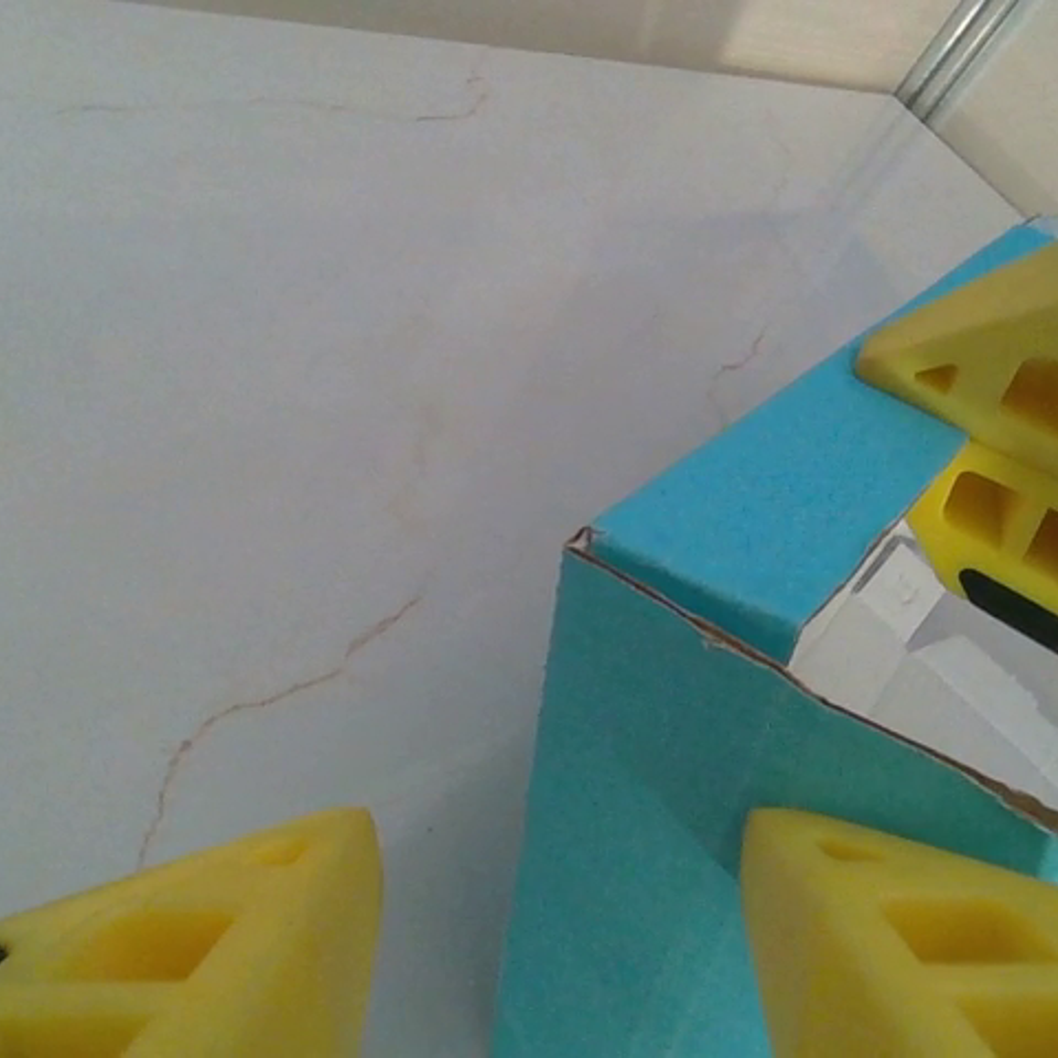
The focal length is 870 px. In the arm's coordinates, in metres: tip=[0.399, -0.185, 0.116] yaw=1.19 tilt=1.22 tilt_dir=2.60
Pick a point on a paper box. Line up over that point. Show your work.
Paper box: pixel (682, 726)
Going straight down, the gripper lands at: (345, 1040)
Error right in the image ≈ 0.009 m
Error up in the image ≈ 0.010 m
Image right, in the arm's axes = (cos(yaw), sin(yaw)) = (cos(1.19), sin(1.19)) = (0.372, 0.928)
Image up, in the arm's axes = (-sin(yaw), cos(yaw)) = (-0.928, 0.372)
Move = error right · image right + error up · image up = 0.009 · (0.372, 0.928) + 0.010 · (-0.928, 0.372) = (-0.006, 0.012) m
Target = tip + move = (0.399, -0.185) + (-0.006, 0.012) = (0.393, -0.173) m
Length of the move = √((-0.006)² + 0.012²) = 0.013 m
Lined up already (within 0.02 m)? 0.013 < 0.02, so yes
